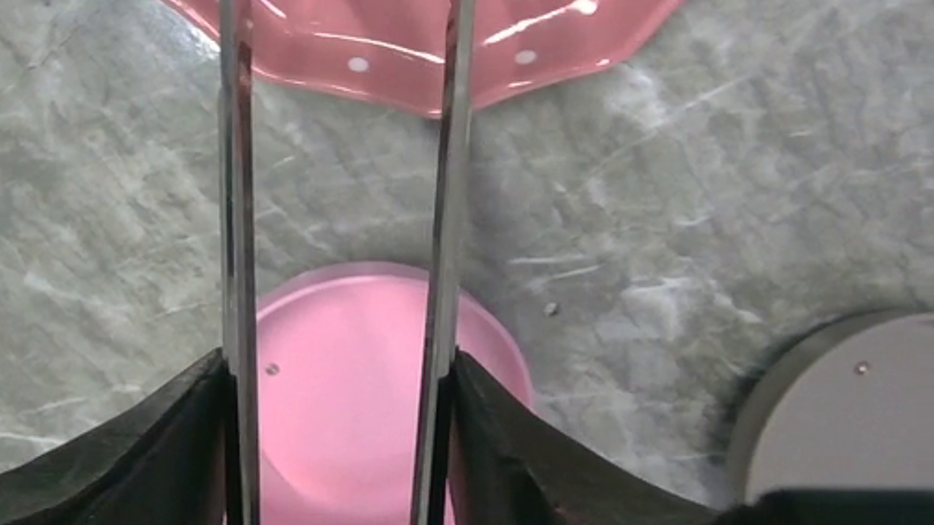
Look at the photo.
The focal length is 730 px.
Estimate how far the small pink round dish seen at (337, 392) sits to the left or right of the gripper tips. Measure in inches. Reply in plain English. To line the gripper up with the small pink round dish seen at (337, 392), it needs to move 0.2 in left.
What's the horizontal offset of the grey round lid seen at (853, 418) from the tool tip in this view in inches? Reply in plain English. The horizontal offset in the image from the tool tip to the grey round lid seen at (853, 418) is 6.9 in right.
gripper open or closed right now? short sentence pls The gripper is open.
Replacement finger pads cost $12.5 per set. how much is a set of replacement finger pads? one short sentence A set costs $12.5.
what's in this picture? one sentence A wrist camera looks down past two metal gripper fingers at a round pink dish, a pink dish with white dots and a grey round object on a grey marbled surface.
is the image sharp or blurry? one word Blurry
